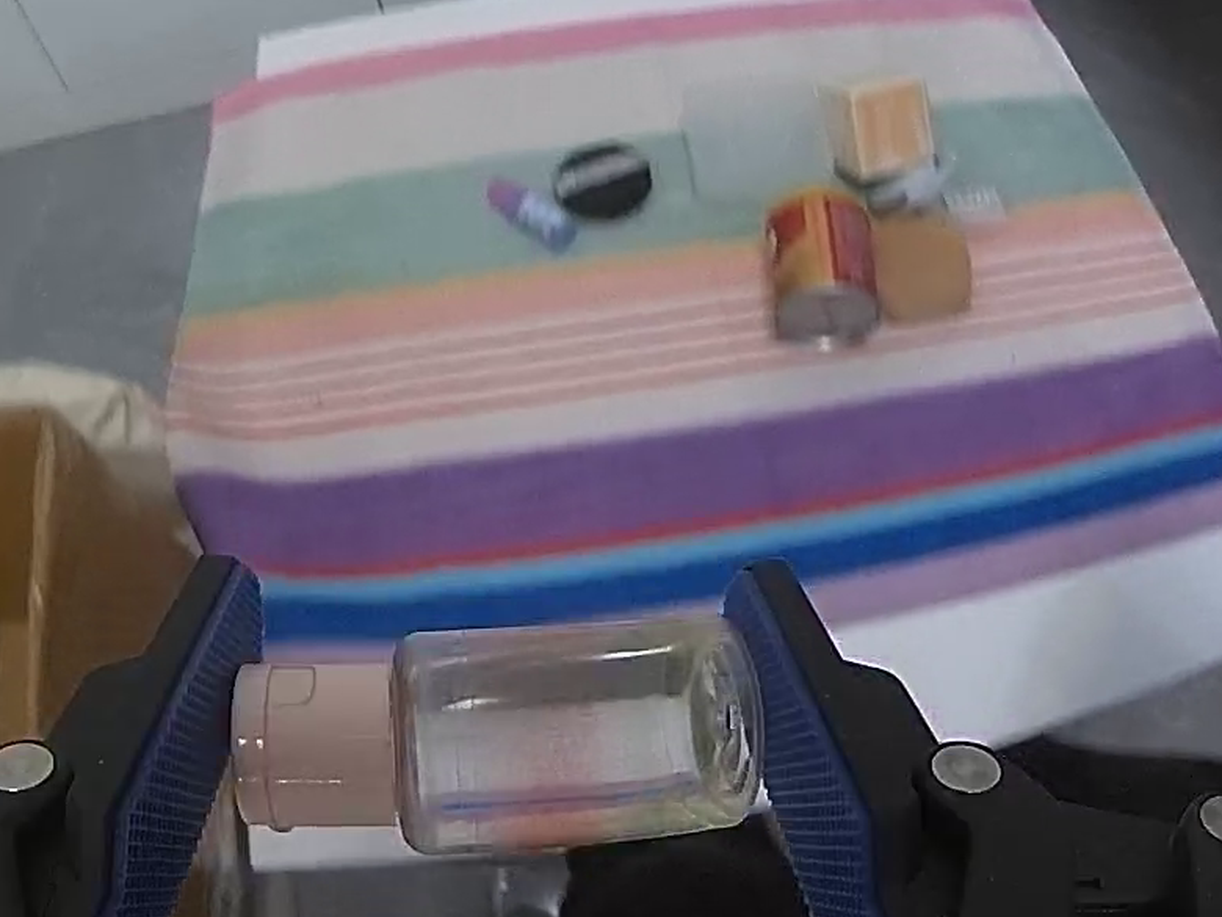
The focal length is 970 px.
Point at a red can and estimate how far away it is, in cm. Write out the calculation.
Location: (818, 234)
Endpoints: (814, 188), (829, 346)
Size in the image = √((829 − 814)² + (346 − 188)²) = 159 px
Physical size ≈ 8.0 cm
Distance from the camera = focal length × physical size ÷ size in the image = 970 × 8.0 ÷ 159 = 48.8 cm
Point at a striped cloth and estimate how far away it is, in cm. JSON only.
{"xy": [426, 417], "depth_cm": 48.8}
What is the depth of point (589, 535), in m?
0.44
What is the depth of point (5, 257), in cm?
122.8
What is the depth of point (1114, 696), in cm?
35.9
